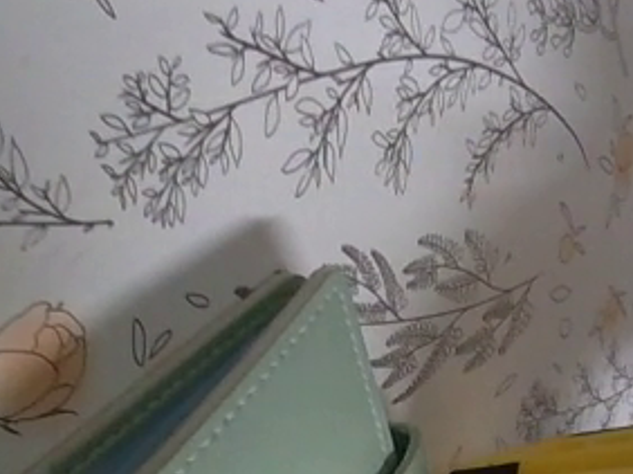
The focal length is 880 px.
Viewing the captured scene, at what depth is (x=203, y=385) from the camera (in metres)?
0.135

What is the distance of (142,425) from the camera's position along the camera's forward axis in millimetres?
130

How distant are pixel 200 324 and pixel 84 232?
28 mm

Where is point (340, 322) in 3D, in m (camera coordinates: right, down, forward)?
(0.004, 0.015, 0.148)

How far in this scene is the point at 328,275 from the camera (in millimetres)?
147

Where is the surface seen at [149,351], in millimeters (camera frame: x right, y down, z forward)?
(-27, 18, 138)

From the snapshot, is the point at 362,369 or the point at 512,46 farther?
the point at 512,46

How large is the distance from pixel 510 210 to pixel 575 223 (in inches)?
1.45

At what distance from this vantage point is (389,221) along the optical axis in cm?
18.4

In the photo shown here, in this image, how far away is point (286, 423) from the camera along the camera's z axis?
0.446 feet

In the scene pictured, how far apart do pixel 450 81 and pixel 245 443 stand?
0.331ft

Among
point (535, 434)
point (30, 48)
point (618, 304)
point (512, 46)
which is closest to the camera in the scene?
point (30, 48)

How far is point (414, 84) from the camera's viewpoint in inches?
7.32

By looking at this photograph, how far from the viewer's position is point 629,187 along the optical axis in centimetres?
27.3

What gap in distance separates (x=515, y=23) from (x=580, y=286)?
8.1 cm

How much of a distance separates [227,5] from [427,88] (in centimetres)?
5.8

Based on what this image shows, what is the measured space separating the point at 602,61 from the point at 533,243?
5.8cm

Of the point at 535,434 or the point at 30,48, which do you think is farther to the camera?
the point at 535,434

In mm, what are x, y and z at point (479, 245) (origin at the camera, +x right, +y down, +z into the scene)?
(38, 3, 211)

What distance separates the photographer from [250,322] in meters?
0.148

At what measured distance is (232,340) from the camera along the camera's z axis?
0.144 meters

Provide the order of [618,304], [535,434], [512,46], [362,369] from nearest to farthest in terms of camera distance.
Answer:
[362,369] → [512,46] → [535,434] → [618,304]

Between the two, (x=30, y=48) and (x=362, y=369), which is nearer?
(x=30, y=48)
